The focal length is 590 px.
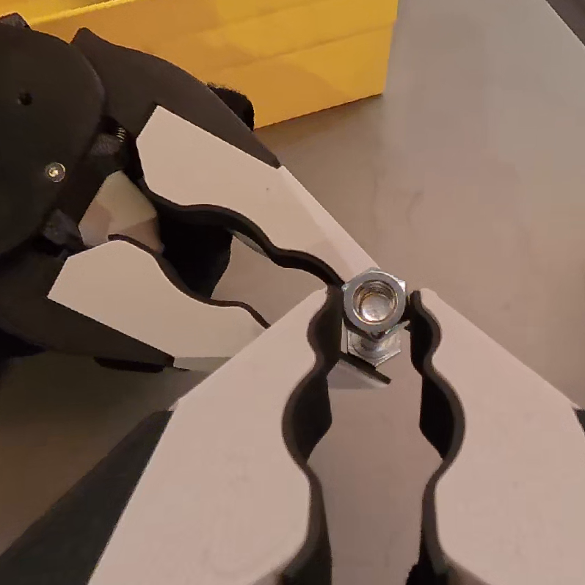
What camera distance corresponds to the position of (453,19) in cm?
43.0

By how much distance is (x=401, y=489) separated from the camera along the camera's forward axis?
0.26m

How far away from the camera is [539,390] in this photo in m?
0.09

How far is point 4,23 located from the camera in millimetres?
197

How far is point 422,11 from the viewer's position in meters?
0.44

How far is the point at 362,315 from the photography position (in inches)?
5.91

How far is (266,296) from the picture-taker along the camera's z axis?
0.32 metres

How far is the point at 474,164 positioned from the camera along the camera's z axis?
1.165 feet
